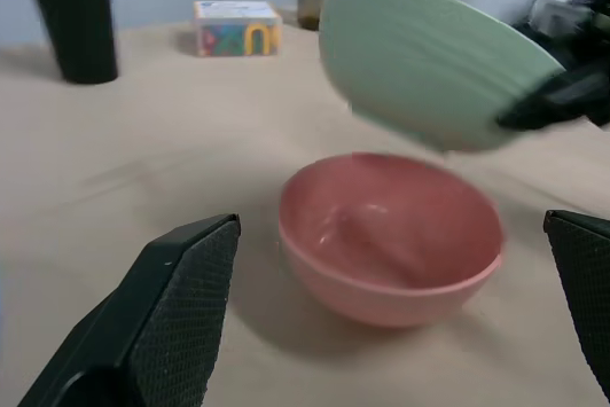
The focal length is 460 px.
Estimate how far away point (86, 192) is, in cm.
34.1
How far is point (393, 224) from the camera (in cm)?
32.3
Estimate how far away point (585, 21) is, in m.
0.236
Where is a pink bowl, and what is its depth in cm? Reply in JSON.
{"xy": [389, 237], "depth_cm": 31.5}
